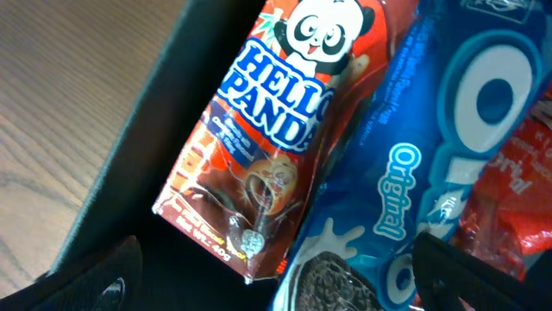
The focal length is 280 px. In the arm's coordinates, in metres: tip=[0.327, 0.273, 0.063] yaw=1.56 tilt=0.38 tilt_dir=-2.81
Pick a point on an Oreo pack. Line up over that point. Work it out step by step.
Oreo pack: at (467, 79)
Where the gripper would land: (279, 235)
Offset right in the picture ≈ 0.054 m
Offset up in the picture ≈ 0.057 m
Picture right, in the arm's axes = (cos(yaw), sin(yaw)) = (cos(1.56), sin(1.56)) = (0.011, 1.000)
Picture up, in the arm's axes = (-sin(yaw), cos(yaw)) = (-1.000, 0.011)
Move = offset right × picture right + offset up × picture up = 0.054 × (0.011, 1.000) + 0.057 × (-1.000, 0.011) = (-0.056, 0.055) m
New position = tip + move = (0.327, 0.273) + (-0.056, 0.055) = (0.271, 0.328) m
Distance to move = √((-0.056)² + 0.055²) = 0.078 m
Lined up before moving (within 0.02 m)? 0.078 ≥ 0.02, so no
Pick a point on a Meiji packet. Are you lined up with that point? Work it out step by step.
Meiji packet: at (319, 44)
Where the gripper would land: (279, 235)
Offset right in the picture ≈ 0.014 m
Offset up in the picture ≈ 0.073 m
Picture right, in the arm's axes = (cos(yaw), sin(yaw)) = (cos(1.56), sin(1.56)) = (0.011, 1.000)
Picture up, in the arm's axes = (-sin(yaw), cos(yaw)) = (-1.000, 0.011)
Move = offset right × picture right + offset up × picture up = 0.014 × (0.011, 1.000) + 0.073 × (-1.000, 0.011) = (-0.073, 0.015) m
New position = tip + move = (0.327, 0.273) + (-0.073, 0.015) = (0.254, 0.288) m
Distance to move = √((-0.073)² + 0.015²) = 0.075 m
Lined up (within 0.02 m)? 0.075 ≥ 0.02, so no
